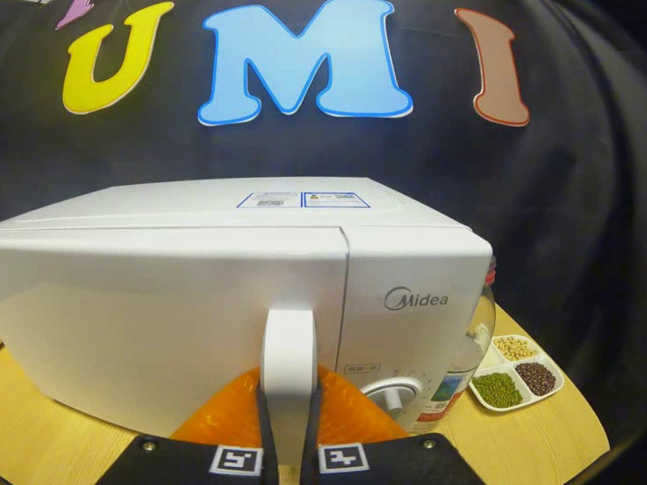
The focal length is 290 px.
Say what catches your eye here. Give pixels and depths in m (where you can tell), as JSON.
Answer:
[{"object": "wooden table", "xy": [4, 429]}, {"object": "white microwave", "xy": [173, 313], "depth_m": 0.114}, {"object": "glass jar", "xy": [472, 349]}, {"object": "round control knob", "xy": [393, 392], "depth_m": 0.138}]

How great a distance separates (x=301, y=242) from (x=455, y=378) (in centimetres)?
17.4

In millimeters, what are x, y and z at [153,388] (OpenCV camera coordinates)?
(-101, 102, 136)

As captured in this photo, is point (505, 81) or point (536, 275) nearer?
point (505, 81)

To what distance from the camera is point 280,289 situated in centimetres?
11.3

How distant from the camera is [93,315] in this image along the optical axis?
11.3cm

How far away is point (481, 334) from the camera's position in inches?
7.14

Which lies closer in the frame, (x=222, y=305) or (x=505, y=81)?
(x=222, y=305)

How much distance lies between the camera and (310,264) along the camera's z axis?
0.361ft

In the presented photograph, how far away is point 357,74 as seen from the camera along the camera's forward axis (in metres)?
0.392

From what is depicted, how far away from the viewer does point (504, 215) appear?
46.4 centimetres

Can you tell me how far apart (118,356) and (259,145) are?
404mm

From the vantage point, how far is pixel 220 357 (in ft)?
0.410

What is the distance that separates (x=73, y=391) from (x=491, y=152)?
65.6cm

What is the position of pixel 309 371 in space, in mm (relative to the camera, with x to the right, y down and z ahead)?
(-4, 55, 101)

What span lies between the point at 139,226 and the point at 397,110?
0.423m

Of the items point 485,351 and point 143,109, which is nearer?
point 485,351

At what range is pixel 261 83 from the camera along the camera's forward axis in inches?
15.81
